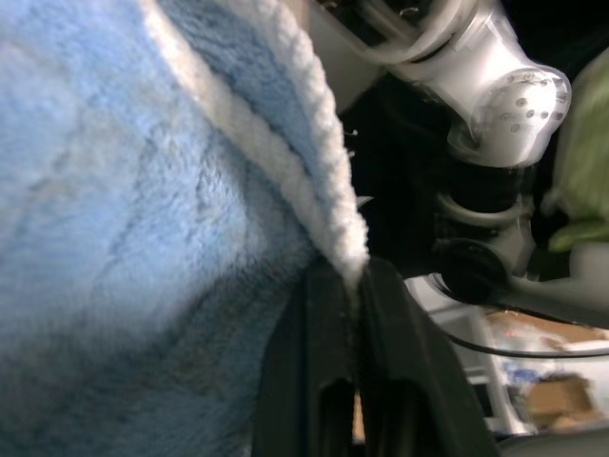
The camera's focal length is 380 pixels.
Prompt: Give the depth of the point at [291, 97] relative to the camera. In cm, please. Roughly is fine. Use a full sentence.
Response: The point at [291, 97] lies at roughly 8 cm from the camera.

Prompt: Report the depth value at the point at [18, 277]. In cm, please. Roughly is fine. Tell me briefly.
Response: The camera depth at the point at [18, 277] is 7 cm.

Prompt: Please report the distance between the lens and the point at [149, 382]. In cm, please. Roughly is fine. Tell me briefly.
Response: The depth of the point at [149, 382] is 8 cm.

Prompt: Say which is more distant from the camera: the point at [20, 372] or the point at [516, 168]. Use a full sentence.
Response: Comparing the point at [516, 168] and the point at [20, 372], the more distant object is the point at [516, 168].

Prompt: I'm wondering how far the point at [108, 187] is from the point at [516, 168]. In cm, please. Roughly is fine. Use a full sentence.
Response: From the point at [516, 168] to the point at [108, 187] it is 26 cm.

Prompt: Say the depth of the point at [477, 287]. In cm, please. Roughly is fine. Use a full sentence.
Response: The range from the camera to the point at [477, 287] is 31 cm.

